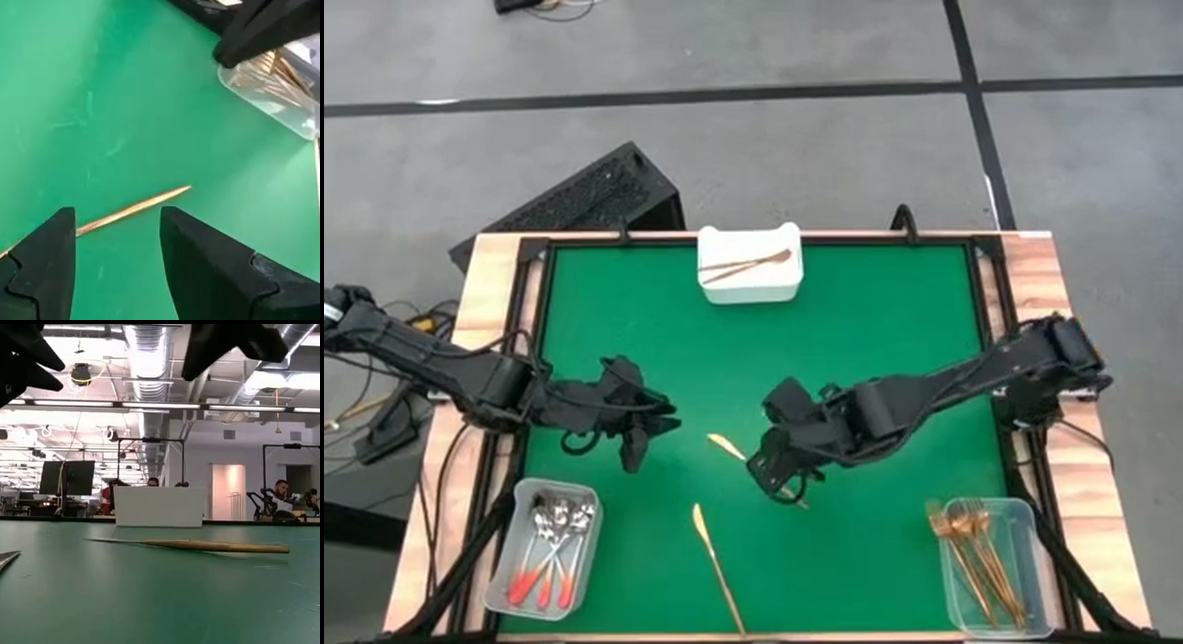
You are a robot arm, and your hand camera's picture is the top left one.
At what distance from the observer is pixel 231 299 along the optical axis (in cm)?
7.0

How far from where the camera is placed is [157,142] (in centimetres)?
42.0

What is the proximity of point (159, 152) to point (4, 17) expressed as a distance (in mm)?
228

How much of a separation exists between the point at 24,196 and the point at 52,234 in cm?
22.8

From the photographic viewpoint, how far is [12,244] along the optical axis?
0.27m

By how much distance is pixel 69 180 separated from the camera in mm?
327

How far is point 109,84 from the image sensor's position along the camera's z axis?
42.9cm

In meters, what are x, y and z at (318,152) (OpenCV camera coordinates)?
(0.229, -0.012, 0.606)

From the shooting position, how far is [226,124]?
515 mm

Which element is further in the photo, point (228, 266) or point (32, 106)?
point (32, 106)

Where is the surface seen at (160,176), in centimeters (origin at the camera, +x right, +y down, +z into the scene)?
(-0.1, 1.7, 39.5)

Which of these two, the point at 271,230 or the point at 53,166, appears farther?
the point at 271,230

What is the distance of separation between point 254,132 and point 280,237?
15.4 cm

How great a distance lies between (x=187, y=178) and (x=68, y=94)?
15.7 centimetres

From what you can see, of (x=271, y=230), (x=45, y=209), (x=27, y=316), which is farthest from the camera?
(x=271, y=230)

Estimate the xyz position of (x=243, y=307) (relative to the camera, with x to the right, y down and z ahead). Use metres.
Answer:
(0.014, 0.025, 0.066)

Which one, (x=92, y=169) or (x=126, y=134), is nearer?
(x=92, y=169)

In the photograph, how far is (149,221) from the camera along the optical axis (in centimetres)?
35.5

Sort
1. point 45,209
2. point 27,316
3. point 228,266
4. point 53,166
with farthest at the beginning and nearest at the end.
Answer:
1. point 53,166
2. point 45,209
3. point 228,266
4. point 27,316

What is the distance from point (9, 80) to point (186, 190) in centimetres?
21.4

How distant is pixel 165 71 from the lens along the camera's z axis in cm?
50.6

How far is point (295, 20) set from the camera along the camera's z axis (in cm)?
21.2

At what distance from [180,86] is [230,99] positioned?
8.6cm
